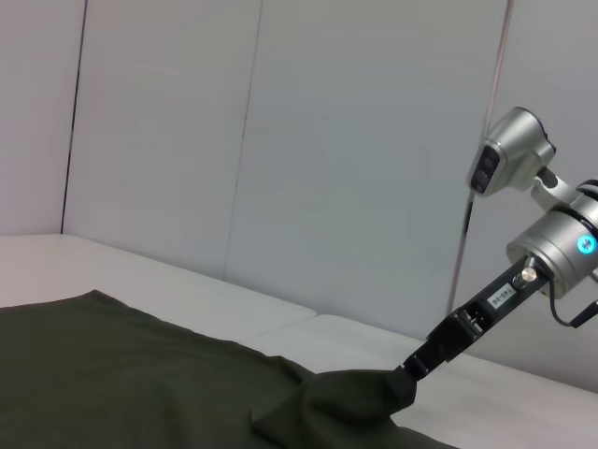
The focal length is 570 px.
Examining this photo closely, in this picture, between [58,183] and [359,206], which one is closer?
[359,206]

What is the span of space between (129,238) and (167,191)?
0.128 metres

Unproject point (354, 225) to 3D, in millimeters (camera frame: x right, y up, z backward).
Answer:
(95, 4, -875)

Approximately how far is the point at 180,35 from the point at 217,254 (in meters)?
0.397

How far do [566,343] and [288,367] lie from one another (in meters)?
0.383

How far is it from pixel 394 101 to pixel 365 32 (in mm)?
116

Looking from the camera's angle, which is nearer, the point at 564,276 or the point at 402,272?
the point at 564,276

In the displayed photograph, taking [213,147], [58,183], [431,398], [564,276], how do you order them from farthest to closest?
[58,183]
[213,147]
[431,398]
[564,276]

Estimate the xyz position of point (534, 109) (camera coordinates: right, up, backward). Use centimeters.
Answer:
(31.7, 15.5, -75.1)

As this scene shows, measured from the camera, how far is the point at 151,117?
105.9 cm

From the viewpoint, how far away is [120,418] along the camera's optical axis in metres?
0.448

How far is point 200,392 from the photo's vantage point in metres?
0.512

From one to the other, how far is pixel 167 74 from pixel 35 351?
62.7cm

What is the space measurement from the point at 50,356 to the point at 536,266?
44.7cm

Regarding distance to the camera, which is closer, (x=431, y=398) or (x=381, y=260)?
(x=431, y=398)

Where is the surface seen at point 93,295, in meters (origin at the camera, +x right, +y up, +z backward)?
(-0.256, -0.086, -0.738)

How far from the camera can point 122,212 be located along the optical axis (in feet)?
3.605

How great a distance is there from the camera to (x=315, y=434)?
1.471 ft

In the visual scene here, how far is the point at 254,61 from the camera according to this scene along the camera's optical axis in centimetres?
95.5

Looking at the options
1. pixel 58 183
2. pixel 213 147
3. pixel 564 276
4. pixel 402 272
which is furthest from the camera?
pixel 58 183

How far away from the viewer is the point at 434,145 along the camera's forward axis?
814 mm

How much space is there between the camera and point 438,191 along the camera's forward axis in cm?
81.2

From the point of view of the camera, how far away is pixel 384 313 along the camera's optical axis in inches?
33.55
